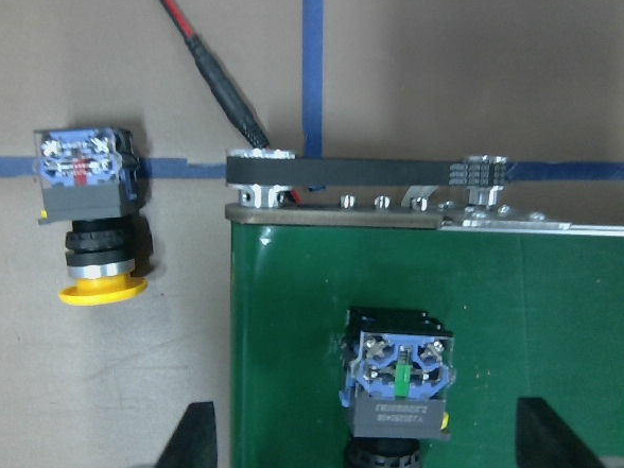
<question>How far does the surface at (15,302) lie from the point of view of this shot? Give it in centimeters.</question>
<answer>About 25.4 centimeters.</answer>
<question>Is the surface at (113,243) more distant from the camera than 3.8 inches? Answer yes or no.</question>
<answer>yes</answer>
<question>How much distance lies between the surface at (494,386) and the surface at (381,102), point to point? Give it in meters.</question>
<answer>I get 0.144 meters.</answer>
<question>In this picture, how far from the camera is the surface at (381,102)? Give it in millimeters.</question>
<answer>The camera is 249 millimeters from the surface at (381,102).</answer>
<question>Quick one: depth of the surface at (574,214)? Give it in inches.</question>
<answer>About 10.6 inches from the camera.</answer>
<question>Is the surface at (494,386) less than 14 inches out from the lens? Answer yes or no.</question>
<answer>yes</answer>
